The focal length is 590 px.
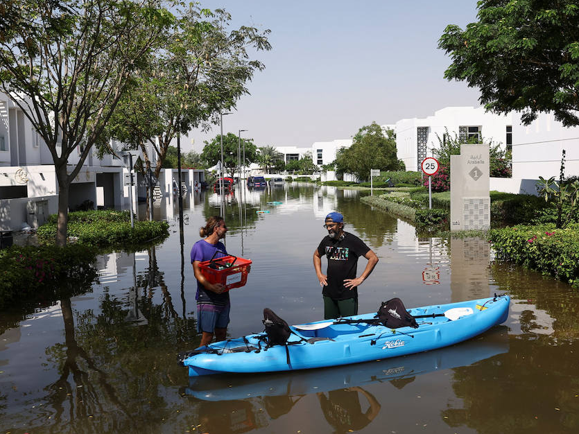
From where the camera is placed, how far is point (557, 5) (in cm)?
1557

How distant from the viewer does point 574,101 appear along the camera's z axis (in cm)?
1755

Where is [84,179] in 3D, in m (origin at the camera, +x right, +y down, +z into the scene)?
(-11.67, -2.14, 33.40)

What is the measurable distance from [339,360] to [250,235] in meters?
14.7

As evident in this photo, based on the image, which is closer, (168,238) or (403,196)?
(168,238)

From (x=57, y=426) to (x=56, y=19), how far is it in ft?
30.4

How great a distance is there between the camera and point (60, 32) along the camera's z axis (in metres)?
11.8

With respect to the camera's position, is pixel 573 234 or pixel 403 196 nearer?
pixel 573 234

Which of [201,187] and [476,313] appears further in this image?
[201,187]

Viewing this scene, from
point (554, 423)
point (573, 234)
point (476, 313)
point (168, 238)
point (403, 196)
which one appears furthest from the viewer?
point (403, 196)

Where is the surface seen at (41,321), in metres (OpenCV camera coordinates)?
(-4.10, 1.73, 9.70)

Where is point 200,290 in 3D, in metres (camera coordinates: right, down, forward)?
(-1.05, 0.87, 6.89)

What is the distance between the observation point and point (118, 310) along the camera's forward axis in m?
10.4

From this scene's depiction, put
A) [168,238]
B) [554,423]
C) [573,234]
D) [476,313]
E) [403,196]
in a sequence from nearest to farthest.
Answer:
[554,423], [476,313], [573,234], [168,238], [403,196]

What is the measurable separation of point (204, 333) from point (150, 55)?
12.6 m

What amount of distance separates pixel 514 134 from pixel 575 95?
20.4 meters

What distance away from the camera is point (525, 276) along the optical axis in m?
12.6

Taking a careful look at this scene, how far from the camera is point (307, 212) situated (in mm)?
32976

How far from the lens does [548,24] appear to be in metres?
16.2

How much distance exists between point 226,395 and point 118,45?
34.6ft

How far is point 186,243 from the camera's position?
790 inches

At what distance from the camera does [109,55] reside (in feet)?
49.9

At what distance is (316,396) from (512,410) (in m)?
1.96
